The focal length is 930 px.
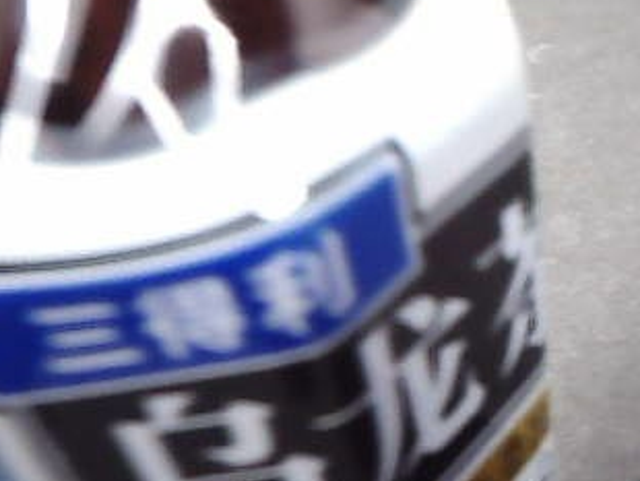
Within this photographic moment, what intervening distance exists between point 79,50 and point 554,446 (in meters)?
0.212

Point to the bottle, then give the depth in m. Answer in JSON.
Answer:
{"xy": [269, 339], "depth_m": 0.055}

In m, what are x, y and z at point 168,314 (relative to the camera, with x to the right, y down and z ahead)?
(-0.009, 0.004, 0.054)

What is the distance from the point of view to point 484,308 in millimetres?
66

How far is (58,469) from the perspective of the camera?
64 millimetres

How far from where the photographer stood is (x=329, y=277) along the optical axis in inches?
2.15

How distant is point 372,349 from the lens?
2.31 inches

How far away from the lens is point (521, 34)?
42.2cm

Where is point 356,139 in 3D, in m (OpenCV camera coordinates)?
(0.002, -0.006, 0.055)

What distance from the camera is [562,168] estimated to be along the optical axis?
33.6 centimetres

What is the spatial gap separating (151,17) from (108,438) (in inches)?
1.06

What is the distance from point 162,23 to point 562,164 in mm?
300

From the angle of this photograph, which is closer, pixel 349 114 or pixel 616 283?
pixel 349 114

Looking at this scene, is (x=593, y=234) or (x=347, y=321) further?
(x=593, y=234)

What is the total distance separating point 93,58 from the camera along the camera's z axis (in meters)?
0.054

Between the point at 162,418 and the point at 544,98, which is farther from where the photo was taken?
the point at 544,98

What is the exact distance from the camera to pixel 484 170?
0.203ft
